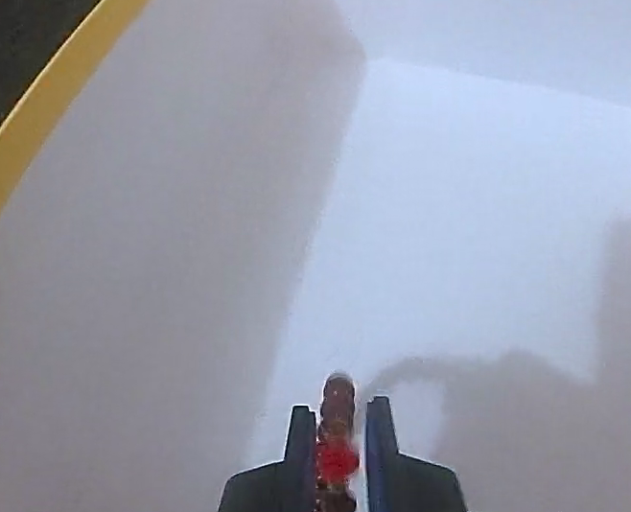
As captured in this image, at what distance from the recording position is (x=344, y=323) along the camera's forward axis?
0.697 feet

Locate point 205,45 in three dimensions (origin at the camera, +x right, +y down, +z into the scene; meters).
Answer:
(-0.043, -0.082, 0.218)

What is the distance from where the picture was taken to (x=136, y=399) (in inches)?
7.84

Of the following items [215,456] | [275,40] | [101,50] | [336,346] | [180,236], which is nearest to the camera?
[101,50]

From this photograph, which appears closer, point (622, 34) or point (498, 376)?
point (498, 376)

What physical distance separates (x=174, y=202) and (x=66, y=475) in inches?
4.25

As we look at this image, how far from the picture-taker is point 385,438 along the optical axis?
4.14 inches

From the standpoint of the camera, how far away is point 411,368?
20.1 cm

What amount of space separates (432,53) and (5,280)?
0.724 ft

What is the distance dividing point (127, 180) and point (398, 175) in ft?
0.379

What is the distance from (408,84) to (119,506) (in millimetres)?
225

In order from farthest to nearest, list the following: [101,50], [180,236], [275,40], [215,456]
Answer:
1. [275,40]
2. [180,236]
3. [215,456]
4. [101,50]

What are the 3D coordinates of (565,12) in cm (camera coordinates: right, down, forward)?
(11.0, -10.9, 23.0)

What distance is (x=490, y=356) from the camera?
0.201 metres

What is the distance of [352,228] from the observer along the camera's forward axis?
0.235 meters

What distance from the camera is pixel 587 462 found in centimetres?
17.6

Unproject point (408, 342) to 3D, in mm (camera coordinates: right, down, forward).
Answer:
(33, 31, 206)

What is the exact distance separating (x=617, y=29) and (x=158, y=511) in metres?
0.268

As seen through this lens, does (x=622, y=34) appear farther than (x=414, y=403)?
Yes

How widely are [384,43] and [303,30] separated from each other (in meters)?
0.041

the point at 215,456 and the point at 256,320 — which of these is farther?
the point at 256,320

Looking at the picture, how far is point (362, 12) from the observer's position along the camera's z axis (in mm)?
265

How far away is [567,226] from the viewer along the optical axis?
0.229 meters
